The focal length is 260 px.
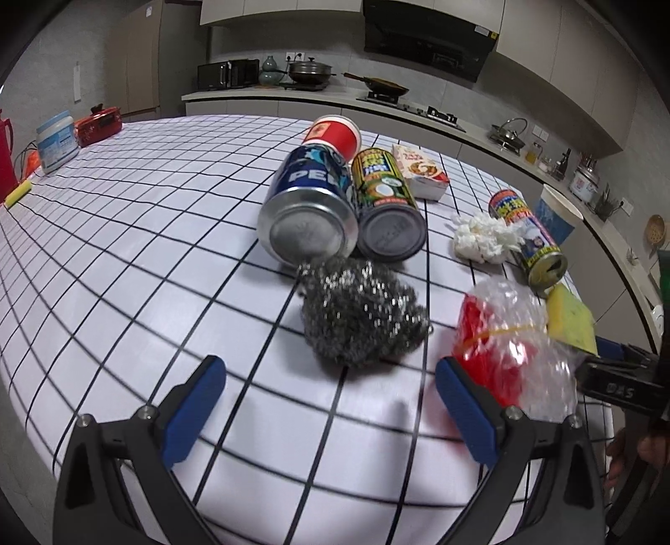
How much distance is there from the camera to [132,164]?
0.975 ft

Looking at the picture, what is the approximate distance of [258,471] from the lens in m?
0.093

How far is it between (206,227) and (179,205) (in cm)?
5.9

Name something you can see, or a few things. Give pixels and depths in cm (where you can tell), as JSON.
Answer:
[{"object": "sponge", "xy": [571, 320]}, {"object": "blue soda can", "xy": [310, 209], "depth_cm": 14.0}, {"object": "clear plastic bag", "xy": [515, 348]}, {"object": "checked table", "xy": [146, 234], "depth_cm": 18.9}, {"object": "green can", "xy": [387, 207], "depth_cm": 16.2}, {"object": "steel scourer", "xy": [362, 312], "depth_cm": 11.1}]

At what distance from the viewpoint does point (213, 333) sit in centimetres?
13.9

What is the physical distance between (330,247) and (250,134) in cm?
37.3

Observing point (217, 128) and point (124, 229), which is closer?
point (124, 229)

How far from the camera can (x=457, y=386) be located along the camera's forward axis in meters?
0.088

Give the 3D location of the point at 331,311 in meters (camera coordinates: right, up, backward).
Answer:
(0.002, -0.011, -0.112)

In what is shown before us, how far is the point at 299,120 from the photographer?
0.494 meters

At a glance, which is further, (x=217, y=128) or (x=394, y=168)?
(x=217, y=128)

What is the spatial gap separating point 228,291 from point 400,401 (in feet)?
0.414

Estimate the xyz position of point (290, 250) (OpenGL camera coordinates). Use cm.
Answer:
(-2.3, 2.2, -16.0)

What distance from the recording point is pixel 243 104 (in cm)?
141.0

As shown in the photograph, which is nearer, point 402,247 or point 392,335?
point 392,335

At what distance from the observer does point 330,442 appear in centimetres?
10.8

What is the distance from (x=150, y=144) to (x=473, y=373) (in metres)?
0.592

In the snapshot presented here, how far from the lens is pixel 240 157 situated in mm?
311
